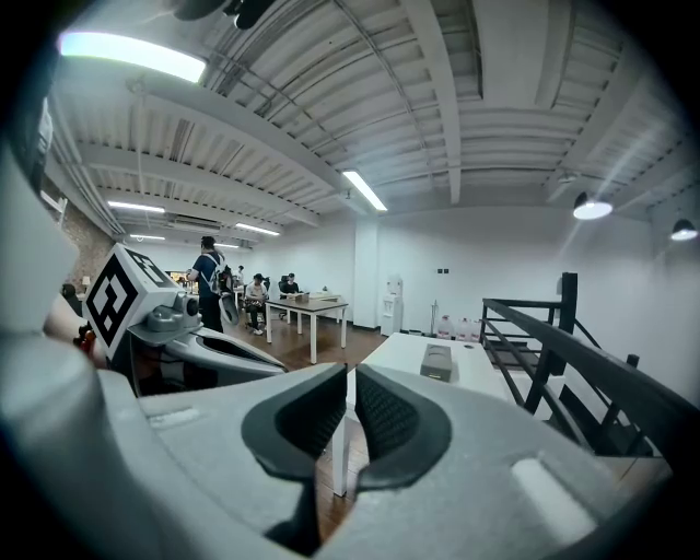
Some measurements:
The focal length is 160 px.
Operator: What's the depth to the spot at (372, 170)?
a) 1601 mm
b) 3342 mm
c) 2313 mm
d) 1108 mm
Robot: c)
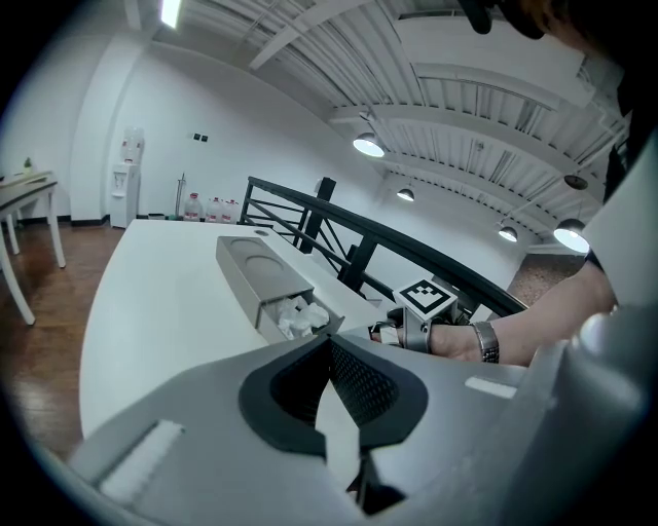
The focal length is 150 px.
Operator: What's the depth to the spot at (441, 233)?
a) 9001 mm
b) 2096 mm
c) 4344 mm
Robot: c)
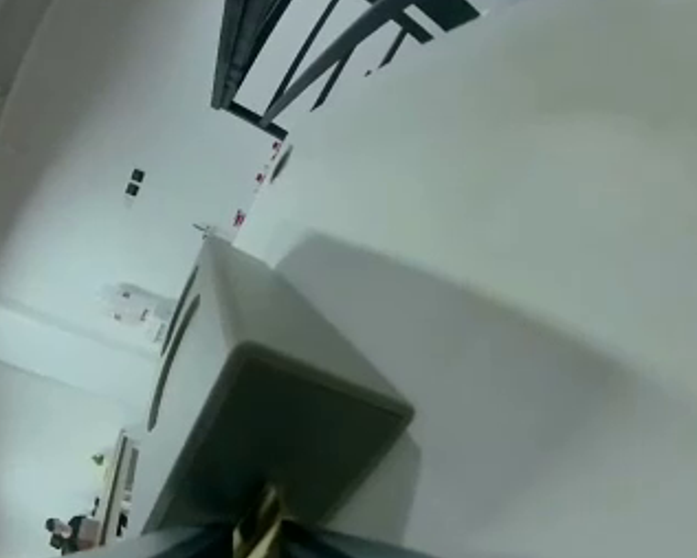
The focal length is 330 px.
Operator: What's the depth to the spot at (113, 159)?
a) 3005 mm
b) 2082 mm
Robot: b)
